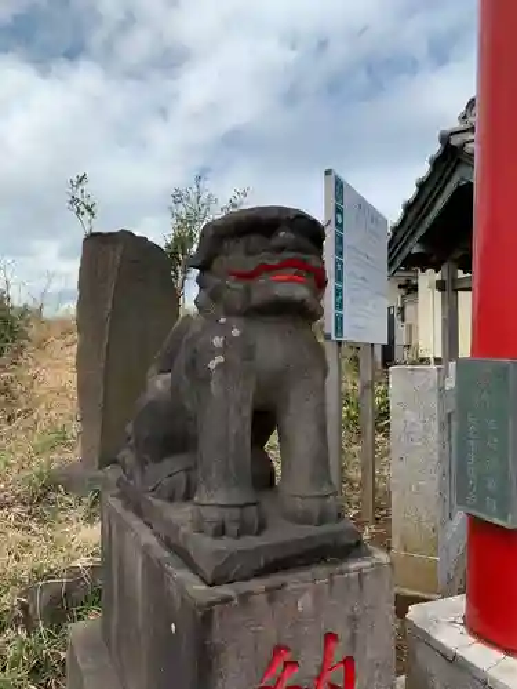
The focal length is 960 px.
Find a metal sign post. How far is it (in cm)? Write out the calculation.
Pixel: (355, 316)
Opposite edges: (341, 178), (368, 520)
Span in pixels = sqrt((368 - 341)**2 + (520 - 178)**2) = 343 px
True span ~ 175.0 cm
Distance = focal length * true span / span in pixels = 960 * 175.0 / 343 = 489.8 cm
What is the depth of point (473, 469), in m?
3.574
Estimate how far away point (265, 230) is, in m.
3.143
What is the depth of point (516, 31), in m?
3.429
